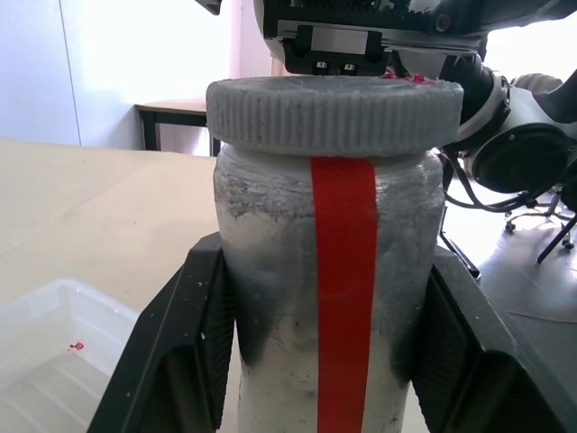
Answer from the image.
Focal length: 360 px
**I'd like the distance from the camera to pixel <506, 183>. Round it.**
Pixel <506, 183> has a depth from the camera of 29 centimeters.

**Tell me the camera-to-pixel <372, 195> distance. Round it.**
Looking through the camera, pixel <372, 195> is about 6 centimeters away.

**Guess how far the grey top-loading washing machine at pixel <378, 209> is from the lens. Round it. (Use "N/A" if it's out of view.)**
N/A

